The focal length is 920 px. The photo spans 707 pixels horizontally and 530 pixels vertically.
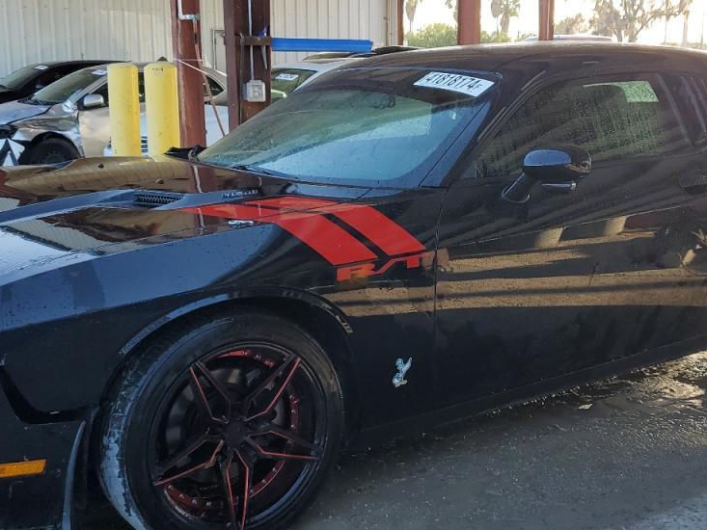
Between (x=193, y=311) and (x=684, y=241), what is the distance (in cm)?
200

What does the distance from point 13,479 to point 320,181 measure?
1.38 metres

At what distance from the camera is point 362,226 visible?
2.81 metres

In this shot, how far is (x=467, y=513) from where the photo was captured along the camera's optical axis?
298cm

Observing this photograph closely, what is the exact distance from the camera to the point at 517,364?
10.5ft

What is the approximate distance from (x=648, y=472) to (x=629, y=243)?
83 cm

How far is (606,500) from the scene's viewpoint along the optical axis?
10.1 ft

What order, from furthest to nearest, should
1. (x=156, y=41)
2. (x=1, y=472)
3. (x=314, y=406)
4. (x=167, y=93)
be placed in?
(x=156, y=41), (x=167, y=93), (x=314, y=406), (x=1, y=472)

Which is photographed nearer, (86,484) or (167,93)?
(86,484)

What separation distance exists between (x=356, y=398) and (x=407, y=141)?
3.00 feet

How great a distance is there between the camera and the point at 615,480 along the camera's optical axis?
10.6 feet

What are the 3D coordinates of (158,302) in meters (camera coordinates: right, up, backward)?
(-0.51, -0.10, -2.44)

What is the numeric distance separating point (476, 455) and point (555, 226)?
91cm

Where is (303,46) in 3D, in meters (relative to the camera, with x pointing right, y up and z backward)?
(-0.48, 2.10, -8.91)

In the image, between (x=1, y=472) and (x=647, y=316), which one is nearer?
(x=1, y=472)

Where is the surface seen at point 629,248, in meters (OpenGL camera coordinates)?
(1.01, 0.06, -3.36)

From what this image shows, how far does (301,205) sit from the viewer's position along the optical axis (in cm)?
290

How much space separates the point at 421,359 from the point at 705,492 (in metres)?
1.11

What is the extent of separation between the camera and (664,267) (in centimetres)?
349

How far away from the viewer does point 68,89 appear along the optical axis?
441 inches

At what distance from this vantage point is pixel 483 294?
3.03m

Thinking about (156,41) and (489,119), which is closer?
(489,119)

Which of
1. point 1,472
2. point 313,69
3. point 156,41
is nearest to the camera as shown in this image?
point 1,472
